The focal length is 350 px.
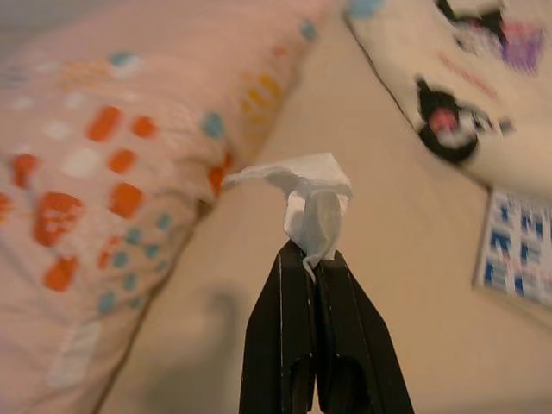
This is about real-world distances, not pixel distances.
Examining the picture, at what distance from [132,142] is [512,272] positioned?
1.508ft

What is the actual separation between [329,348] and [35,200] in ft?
1.08

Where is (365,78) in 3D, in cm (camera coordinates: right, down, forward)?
(17.6, -24.4, 68.8)

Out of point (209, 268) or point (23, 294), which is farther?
point (209, 268)

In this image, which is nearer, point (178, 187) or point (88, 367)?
point (88, 367)

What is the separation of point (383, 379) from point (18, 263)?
32.4 cm

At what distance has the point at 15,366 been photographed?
272mm

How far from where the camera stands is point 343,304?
77mm

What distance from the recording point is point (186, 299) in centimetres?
39.2

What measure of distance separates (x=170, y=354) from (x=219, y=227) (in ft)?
0.52

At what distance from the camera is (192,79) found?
0.38m

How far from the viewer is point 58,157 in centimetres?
32.3

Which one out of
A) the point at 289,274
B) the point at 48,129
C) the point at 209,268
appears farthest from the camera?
the point at 209,268

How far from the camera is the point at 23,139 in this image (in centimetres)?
33.6

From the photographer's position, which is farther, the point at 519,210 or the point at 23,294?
the point at 519,210

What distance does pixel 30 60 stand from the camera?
1.415 feet

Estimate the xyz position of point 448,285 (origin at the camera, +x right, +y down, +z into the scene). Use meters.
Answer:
(0.211, 0.102, 0.429)

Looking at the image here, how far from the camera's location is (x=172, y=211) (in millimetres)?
345

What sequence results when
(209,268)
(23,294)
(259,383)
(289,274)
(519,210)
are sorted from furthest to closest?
(519,210), (209,268), (23,294), (289,274), (259,383)

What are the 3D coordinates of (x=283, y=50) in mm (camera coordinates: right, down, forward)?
(11, -201, 464)

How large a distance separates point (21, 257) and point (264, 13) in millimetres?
409

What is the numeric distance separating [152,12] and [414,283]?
482 millimetres

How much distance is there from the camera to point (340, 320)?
73mm
